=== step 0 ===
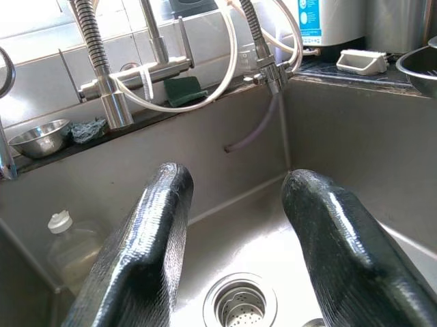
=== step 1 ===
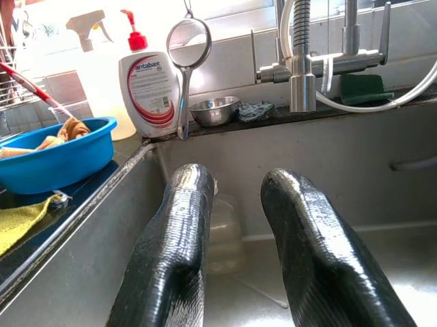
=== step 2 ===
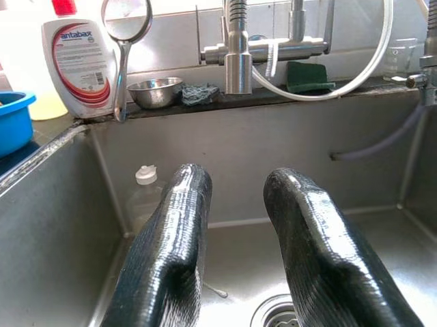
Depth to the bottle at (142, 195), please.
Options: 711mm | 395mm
395mm
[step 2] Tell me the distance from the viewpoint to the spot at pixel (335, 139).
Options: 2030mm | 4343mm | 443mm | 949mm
443mm
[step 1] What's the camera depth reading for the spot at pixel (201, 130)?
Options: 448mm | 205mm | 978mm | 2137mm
448mm
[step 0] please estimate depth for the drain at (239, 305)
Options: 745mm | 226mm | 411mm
411mm
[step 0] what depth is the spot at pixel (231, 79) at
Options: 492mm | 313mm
492mm
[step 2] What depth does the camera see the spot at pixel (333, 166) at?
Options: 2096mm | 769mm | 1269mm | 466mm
466mm
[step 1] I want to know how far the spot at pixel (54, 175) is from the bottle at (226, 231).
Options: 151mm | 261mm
261mm
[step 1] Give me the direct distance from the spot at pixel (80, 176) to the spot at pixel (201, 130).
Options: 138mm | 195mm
195mm
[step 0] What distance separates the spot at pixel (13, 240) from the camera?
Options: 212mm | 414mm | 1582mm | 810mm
414mm
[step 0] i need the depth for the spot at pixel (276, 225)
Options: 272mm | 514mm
514mm
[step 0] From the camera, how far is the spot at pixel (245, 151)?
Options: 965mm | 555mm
555mm
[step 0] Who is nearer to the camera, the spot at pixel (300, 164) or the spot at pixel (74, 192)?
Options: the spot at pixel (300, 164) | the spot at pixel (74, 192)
the spot at pixel (74, 192)
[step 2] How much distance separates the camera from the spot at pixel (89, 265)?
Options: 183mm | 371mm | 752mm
371mm
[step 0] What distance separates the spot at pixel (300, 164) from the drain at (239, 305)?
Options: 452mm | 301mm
301mm
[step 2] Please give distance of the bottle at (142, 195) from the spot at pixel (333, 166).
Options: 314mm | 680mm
314mm
